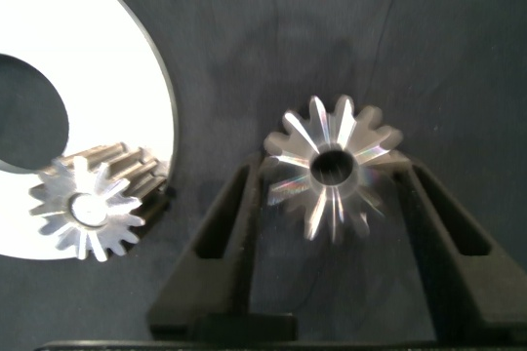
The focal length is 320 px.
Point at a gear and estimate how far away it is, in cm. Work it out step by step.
Position in the image: (335, 146)
Endpoints: (270, 135), (374, 190)
Span in the image = √((374 − 270)² + (190 − 135)²) = 118 px
Physical span ≈ 4.0 cm
Distance from the camera = focal length × physical span / span in the image = 320 × 4.0 / 118 = 10.8 cm
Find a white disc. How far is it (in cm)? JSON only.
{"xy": [81, 39], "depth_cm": 12.3}
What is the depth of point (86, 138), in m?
0.13
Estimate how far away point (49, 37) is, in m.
0.12
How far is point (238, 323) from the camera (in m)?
0.06
